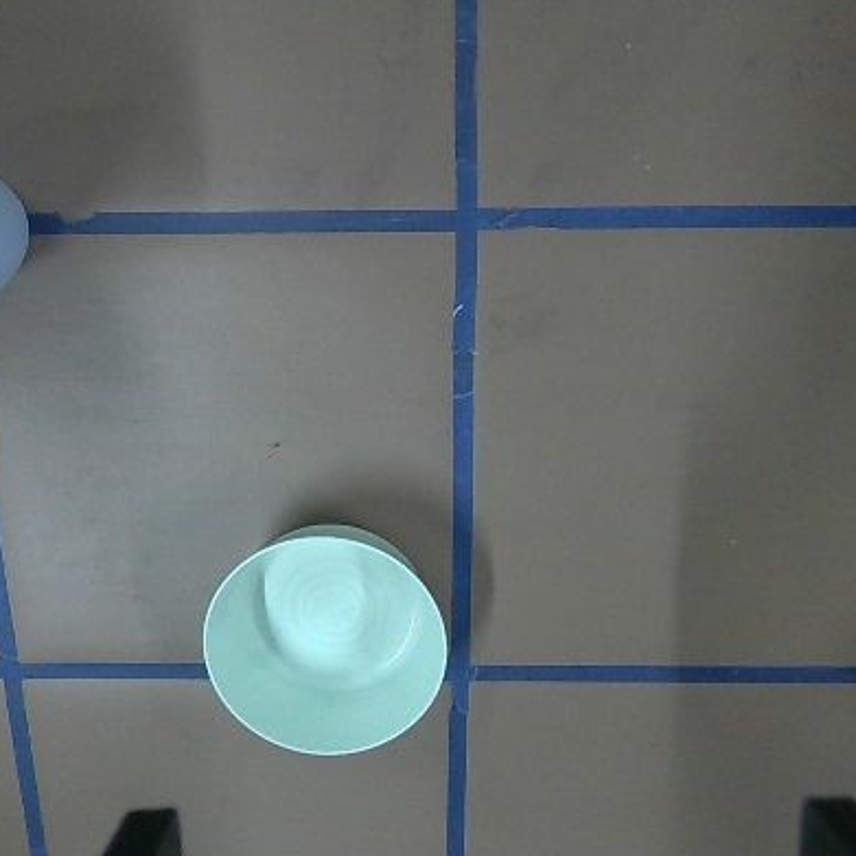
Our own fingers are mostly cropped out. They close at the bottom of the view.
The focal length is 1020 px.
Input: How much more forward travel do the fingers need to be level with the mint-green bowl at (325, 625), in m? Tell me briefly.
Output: Approximately 0.370 m.
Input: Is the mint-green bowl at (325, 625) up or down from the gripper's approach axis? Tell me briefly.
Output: It's down.
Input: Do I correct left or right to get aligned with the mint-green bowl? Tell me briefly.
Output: The answer is left.
